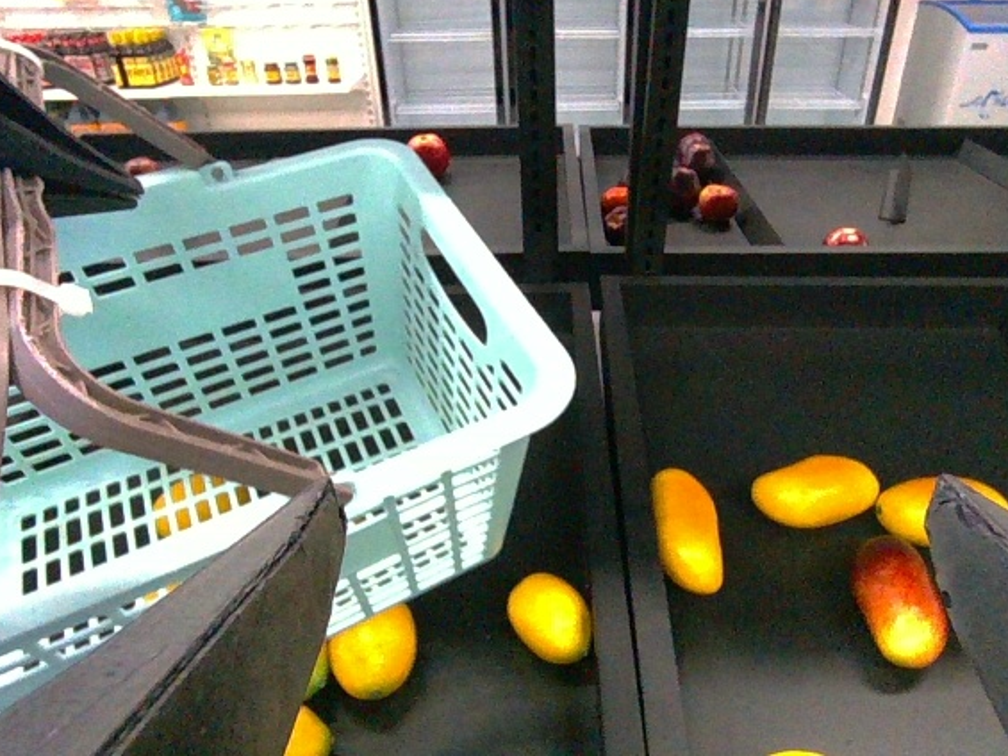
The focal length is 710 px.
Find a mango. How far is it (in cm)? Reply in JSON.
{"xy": [898, 601], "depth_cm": 55.9}
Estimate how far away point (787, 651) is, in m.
0.567
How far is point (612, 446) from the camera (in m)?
0.733
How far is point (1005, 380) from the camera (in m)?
0.874
